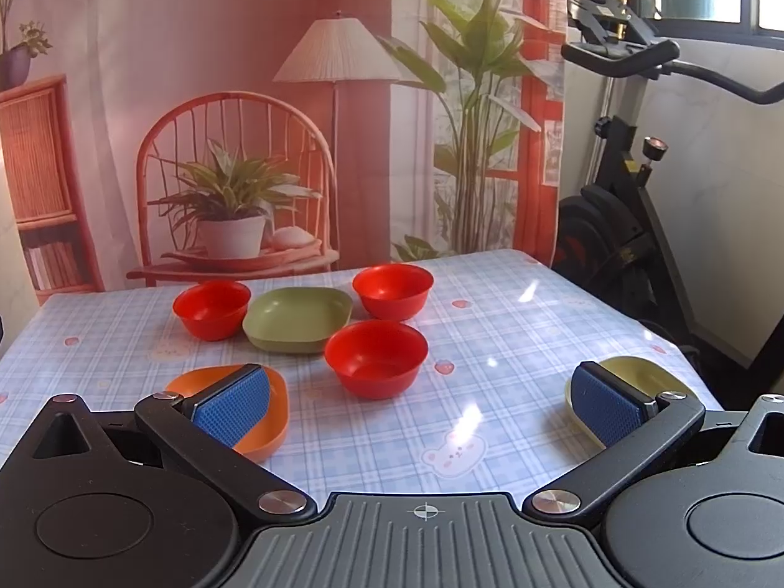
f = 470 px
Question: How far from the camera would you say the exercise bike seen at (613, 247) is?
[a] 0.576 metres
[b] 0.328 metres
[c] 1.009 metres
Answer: [c] 1.009 metres

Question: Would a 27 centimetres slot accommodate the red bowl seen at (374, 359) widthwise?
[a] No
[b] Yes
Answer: [b] Yes

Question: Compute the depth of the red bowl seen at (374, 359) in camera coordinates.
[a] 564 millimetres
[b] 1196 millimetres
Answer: [a] 564 millimetres

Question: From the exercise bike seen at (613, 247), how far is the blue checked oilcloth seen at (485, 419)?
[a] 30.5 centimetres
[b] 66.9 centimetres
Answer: [b] 66.9 centimetres

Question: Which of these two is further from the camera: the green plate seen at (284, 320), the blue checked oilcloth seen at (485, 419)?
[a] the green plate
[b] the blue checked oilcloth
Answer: [a] the green plate

